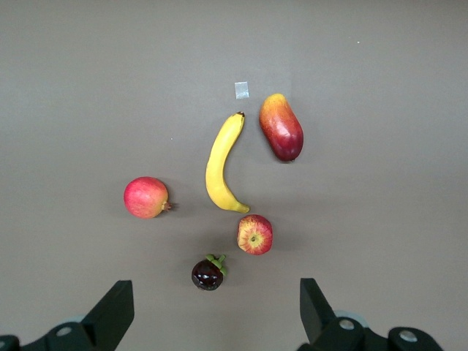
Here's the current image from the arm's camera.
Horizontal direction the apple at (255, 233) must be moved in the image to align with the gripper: left.
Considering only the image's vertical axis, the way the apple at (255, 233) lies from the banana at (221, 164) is down.
